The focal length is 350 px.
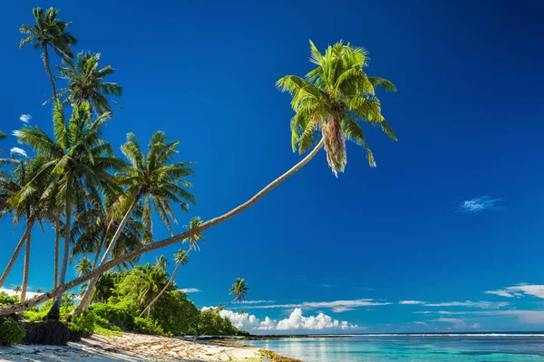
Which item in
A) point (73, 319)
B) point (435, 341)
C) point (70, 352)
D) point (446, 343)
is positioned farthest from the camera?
point (435, 341)

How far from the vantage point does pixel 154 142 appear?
2217cm

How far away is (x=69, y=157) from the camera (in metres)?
15.9

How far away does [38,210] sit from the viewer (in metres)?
19.0

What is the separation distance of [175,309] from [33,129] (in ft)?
106

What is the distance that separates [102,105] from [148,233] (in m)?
10.1

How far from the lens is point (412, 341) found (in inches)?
2864

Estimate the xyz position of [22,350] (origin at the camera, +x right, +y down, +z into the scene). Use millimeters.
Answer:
(-8293, 5644, 11531)

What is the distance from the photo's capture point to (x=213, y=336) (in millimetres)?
64562

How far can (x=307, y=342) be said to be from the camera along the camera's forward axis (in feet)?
221

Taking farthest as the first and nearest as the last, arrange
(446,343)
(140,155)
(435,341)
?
(435,341)
(446,343)
(140,155)

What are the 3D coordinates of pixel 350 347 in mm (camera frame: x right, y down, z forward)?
(10711, 22847, 47438)

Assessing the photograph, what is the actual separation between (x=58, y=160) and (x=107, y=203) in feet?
24.0

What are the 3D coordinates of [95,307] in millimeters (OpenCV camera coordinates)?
(-13693, 9821, 26969)

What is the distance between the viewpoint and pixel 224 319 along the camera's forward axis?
248 ft

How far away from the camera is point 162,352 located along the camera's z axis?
19.1m

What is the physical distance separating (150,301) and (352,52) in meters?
38.0

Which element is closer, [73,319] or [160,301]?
[73,319]

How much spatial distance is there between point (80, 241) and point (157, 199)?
28.0 ft

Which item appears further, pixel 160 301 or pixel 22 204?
pixel 160 301

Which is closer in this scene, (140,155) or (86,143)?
(86,143)

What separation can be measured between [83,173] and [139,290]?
29.0 m

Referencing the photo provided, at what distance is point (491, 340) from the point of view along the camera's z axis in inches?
2753
